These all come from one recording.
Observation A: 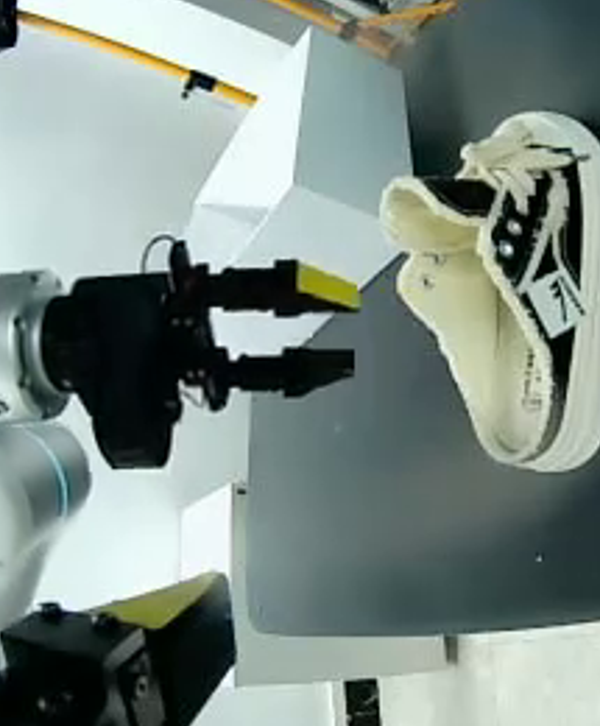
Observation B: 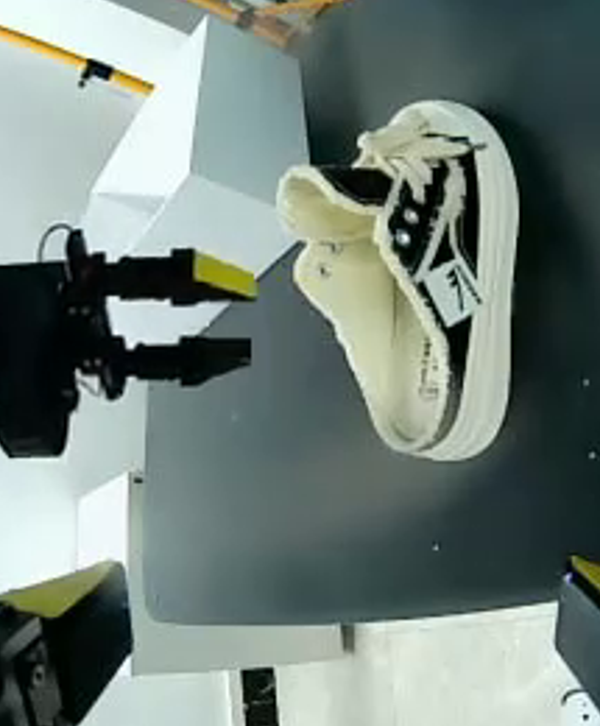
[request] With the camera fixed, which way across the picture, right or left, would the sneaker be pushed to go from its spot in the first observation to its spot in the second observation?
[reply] Left
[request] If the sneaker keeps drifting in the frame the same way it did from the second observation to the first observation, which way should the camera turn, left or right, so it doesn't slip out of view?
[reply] Right
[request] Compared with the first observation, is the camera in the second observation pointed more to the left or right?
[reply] Right
